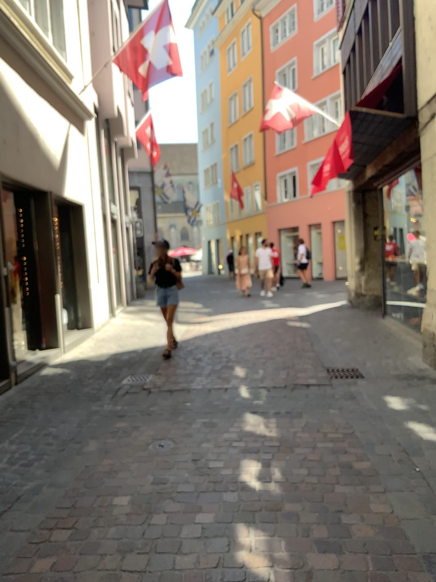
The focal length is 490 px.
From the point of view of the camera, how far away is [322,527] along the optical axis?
7.93 feet

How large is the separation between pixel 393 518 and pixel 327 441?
3.36 ft

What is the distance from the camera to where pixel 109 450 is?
3555 mm

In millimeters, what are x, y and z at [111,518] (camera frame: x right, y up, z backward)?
(-569, -1210, -2607)

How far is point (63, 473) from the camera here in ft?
10.6

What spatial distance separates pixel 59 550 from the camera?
2.37m

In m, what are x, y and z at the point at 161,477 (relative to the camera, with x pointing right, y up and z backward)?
(-0.36, -1.16, -3.05)

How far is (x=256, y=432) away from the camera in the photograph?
12.3ft

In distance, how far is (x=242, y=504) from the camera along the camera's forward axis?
2656 mm

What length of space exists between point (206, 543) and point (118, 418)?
210 cm

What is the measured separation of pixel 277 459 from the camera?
3232 millimetres

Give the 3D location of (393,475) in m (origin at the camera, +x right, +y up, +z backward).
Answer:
(1.05, -1.12, -2.96)

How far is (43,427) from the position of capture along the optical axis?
4.10 m

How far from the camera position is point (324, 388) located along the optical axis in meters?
4.88
